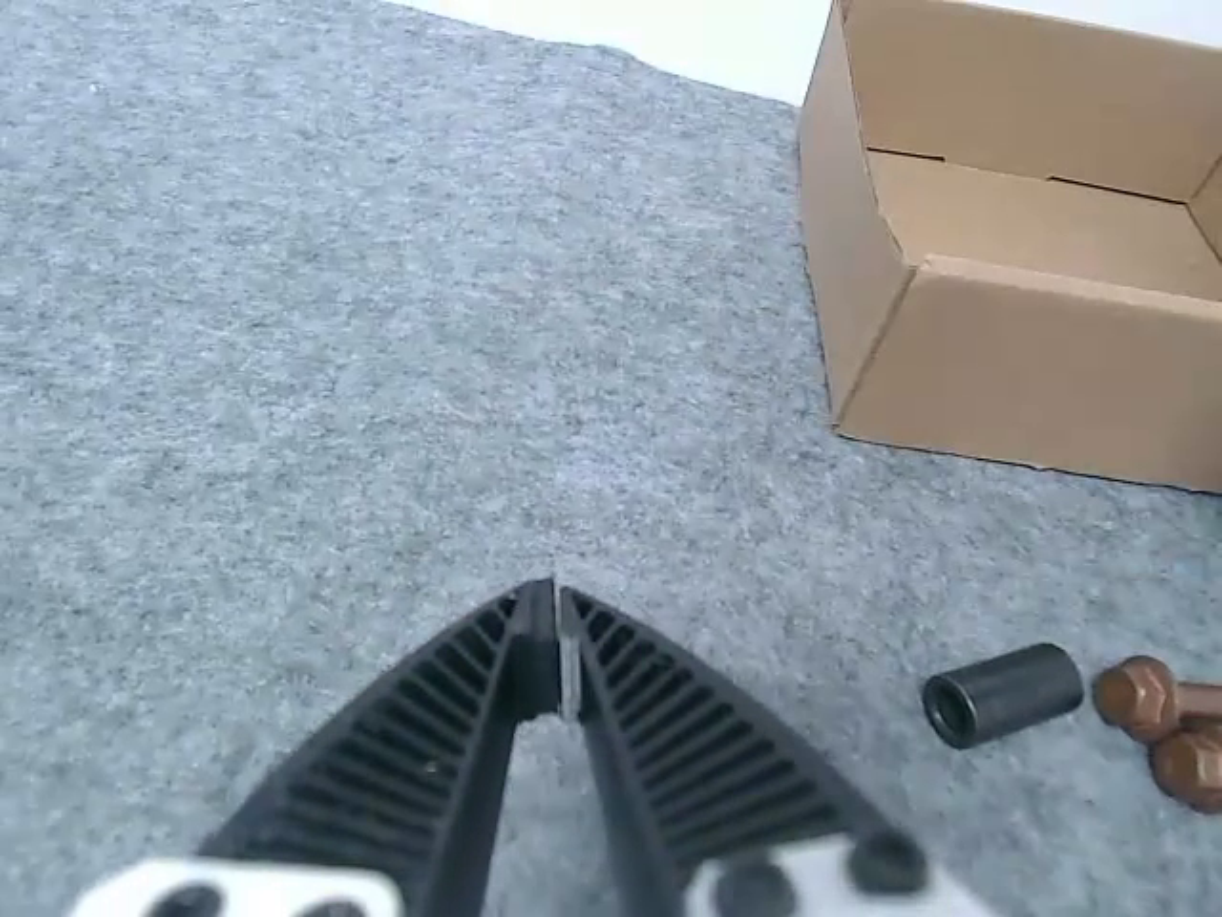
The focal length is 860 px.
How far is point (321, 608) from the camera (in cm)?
20.9
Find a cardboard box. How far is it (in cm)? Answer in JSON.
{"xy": [1012, 170], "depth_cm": 39.1}
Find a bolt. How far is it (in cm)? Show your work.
Location: (1138, 696)
Edge pixels: (1141, 739), (1170, 671)
Span in the image = sqrt((1170 - 1141)**2 + (739 - 671)**2) = 74 px
Physical span ~ 1.8 cm
Distance = focal length * physical span / span in the image = 860 * 1.8 / 74 = 20.9 cm
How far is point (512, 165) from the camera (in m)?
0.343
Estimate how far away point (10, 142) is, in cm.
30.8
